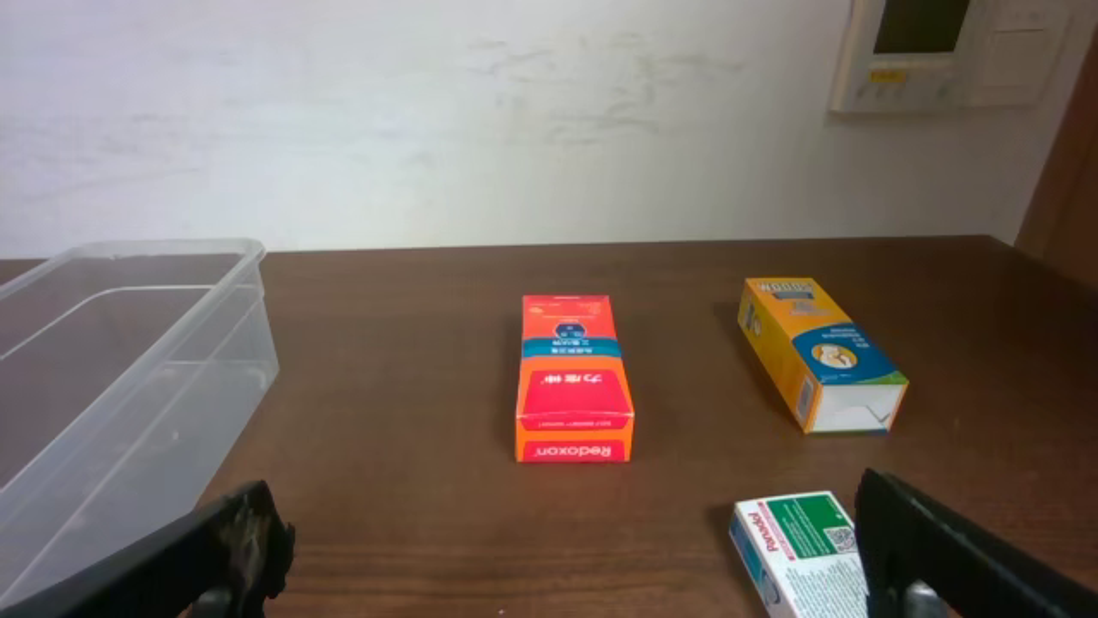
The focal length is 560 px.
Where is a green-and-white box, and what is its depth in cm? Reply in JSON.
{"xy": [802, 550], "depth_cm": 25.4}
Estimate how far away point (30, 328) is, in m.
0.341
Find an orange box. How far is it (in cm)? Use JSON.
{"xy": [575, 376], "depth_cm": 34.8}
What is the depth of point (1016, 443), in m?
0.349
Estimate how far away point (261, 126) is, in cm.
55.8
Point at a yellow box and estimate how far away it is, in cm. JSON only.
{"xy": [820, 354], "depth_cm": 36.2}
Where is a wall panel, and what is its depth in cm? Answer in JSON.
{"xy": [929, 50], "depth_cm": 54.4}
